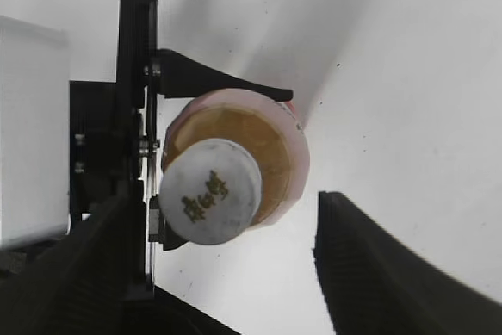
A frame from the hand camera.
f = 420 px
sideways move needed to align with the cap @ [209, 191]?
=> 0.4 centimetres to the left
